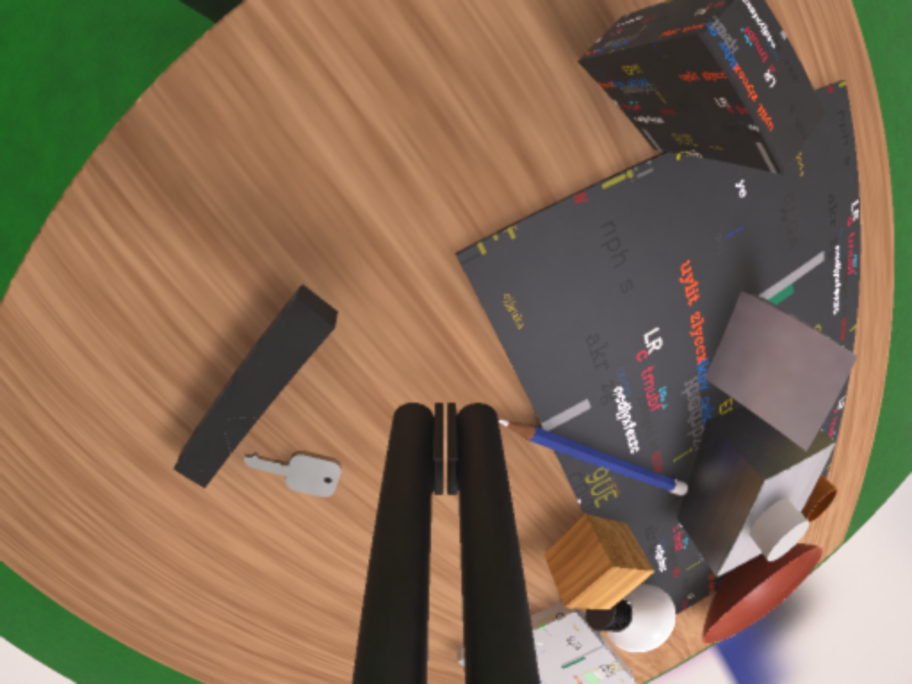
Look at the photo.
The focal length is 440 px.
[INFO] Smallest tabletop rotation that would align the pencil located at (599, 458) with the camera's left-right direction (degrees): 31
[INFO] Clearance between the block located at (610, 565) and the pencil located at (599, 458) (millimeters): 35
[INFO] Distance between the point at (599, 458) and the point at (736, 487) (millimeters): 84
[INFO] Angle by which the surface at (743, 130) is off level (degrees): 90
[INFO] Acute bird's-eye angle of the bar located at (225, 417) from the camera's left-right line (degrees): 45
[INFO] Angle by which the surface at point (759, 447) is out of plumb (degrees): 0
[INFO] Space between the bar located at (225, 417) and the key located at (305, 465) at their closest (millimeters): 8
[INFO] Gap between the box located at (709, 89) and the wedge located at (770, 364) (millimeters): 88
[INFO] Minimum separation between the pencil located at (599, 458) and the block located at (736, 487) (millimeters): 5
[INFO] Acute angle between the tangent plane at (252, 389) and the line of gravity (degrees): 90
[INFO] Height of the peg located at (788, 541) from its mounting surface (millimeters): 20
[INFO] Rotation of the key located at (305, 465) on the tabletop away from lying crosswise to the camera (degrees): 23
